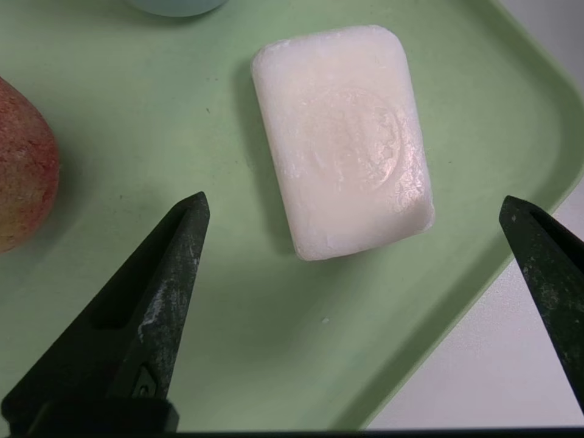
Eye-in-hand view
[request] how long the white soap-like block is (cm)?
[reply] About 8.4 cm
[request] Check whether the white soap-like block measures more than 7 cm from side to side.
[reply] No
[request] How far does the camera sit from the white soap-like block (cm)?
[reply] About 15.0 cm
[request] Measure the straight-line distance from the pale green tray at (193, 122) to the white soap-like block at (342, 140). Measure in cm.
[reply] About 6.8 cm
